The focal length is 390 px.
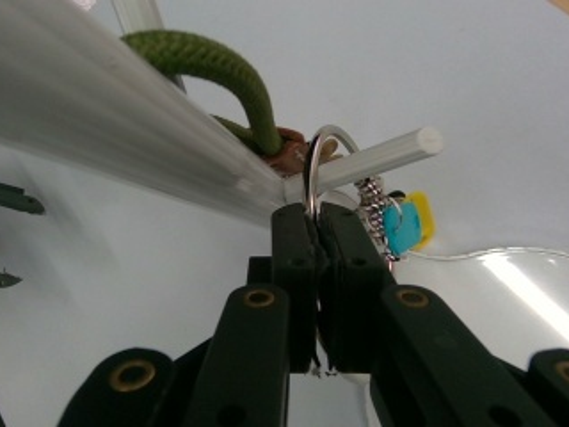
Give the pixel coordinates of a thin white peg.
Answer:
(386, 152)

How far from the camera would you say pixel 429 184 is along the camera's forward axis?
0.245m

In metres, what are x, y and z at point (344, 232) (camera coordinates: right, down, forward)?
(0.014, 0.004, 0.093)

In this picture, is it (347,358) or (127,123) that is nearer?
(127,123)

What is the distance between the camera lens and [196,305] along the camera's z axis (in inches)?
11.00

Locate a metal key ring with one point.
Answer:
(315, 164)

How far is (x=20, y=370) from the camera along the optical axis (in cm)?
31.7

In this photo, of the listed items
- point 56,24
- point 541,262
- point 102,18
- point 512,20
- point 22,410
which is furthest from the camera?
point 102,18

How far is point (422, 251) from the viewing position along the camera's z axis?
23.7cm

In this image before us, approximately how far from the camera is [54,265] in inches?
12.58

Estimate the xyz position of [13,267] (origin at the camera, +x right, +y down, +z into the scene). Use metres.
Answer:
(-0.237, 0.047, 0.332)

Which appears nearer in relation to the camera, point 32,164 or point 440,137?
point 440,137

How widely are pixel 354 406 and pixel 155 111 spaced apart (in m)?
0.235

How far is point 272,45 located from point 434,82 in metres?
0.120

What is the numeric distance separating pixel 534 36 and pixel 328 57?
12.8 centimetres

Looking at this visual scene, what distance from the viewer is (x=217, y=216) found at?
0.929 feet

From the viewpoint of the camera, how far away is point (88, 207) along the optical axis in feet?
1.040

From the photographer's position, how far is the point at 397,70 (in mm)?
259

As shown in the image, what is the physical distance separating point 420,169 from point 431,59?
2.92 inches
